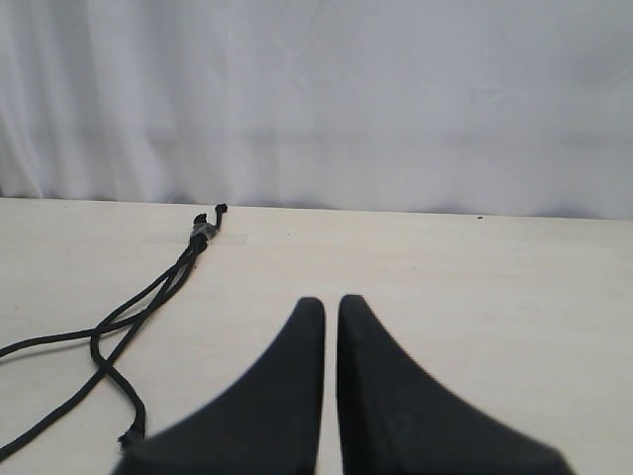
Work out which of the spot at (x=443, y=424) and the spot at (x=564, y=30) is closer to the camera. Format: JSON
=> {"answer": "spot at (x=443, y=424)"}
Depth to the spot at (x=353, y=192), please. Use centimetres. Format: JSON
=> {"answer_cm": 74.2}
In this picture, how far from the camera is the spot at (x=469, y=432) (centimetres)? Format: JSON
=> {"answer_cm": 6.1}
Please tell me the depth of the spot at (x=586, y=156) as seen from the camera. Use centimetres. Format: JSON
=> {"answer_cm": 66.5}
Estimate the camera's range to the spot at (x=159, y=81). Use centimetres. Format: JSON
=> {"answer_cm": 69.3}
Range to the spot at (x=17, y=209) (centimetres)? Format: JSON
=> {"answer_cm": 77.2}
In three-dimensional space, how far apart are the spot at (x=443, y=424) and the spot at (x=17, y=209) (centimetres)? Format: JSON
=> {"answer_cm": 85.9}
